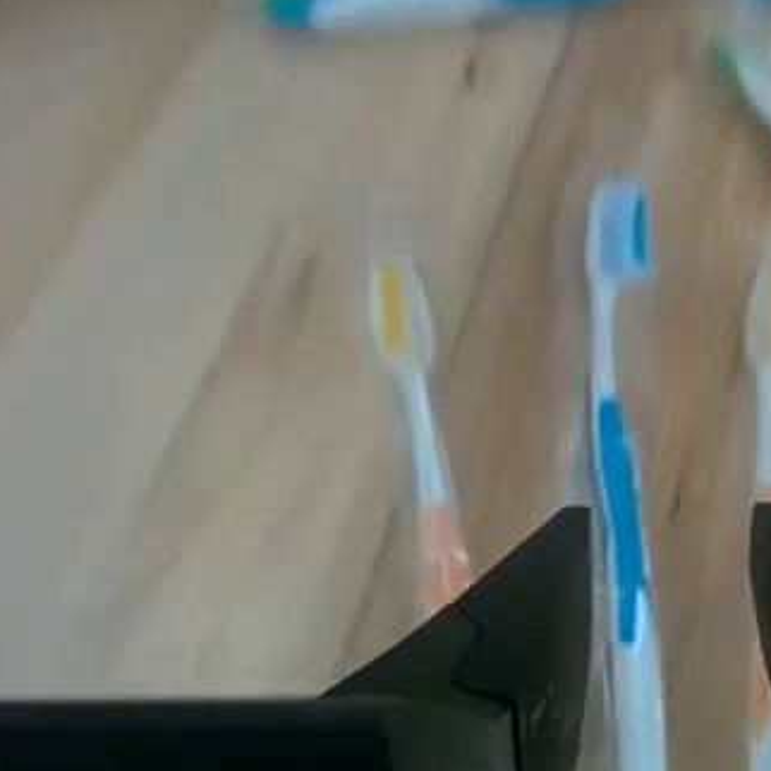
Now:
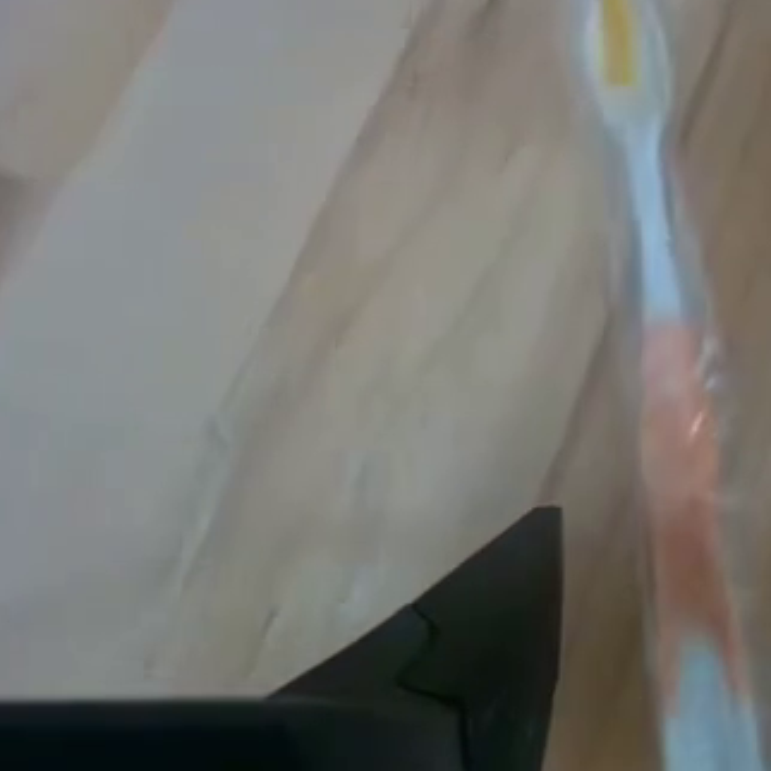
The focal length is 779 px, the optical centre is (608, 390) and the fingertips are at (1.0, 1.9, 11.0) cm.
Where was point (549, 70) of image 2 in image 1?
[345, 334]
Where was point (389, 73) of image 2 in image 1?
[222, 335]
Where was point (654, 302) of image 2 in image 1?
[427, 494]
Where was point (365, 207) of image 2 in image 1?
[206, 436]
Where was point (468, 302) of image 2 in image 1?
[287, 505]
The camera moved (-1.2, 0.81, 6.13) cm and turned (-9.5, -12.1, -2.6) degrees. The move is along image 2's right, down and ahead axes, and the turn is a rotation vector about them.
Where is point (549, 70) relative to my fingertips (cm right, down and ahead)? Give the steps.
Match in image 1: (345, 334)
Lens distortion: small
Without the rotation = (345, 334) rotated by (9.5, 12.1, 2.6) degrees = (520, 199)
Disparity in y = 199 − 70 = 129 px
Pixels from centre = 199 − 390 = -191 px
Depth = (focal length × move down − pixels from centre × move ahead) / disparity = (779 × 0.81 − (-191) × 6.13) / 129 = (630.99 − (-1170.83)) / 129 = 1801.82 / 129 = 14.0 cm
Right of the camera = (x − centre x) × depth / focal length = (549 − 608) × 14.0 / 779 = -1.1 cm
Down from the camera = (y − centre y) × depth / focal length = (70 − 390) × 14.0 / 779 = -5.8 cm
Offset = (right, down, depth) − fingertips = (-1.1, -5.8, 14.0) − (1.0, 1.9, 11.0) = (-2.1, -7.7, 3.0) cm
Between the fingers? no
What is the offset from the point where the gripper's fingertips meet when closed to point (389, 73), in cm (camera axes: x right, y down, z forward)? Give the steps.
Match in image 1: (222, 335)
Lens distortion: small
Without the rotation = (222, 335) rotated by (9.5, 12.1, 2.6) degrees = (409, 198)
Disparity in y = 198 − 73 = 125 px
Pixels from centre = 198 − 390 = -192 px
Depth = (focal length × move down − pixels from centre × move ahead) / disparity = (779 × 0.81 − (-192) × 6.13) / 125 = (630.99 − (-1176.96)) / 125 = 1807.95 / 125 = 14.5 cm
Right of the camera = (x − centre x) × depth / focal length = (389 − 608) × 14.5 / 779 = -4.1 cm
Down from the camera = (y − centre y) × depth / focal length = (73 − 390) × 14.5 / 779 = -5.9 cm
Offset = (right, down, depth) − fingertips = (-4.1, -5.9, 14.5) − (1.0, 1.9, 11.0) = (-5.1, -7.8, 3.5) cm
Between the fingers? no
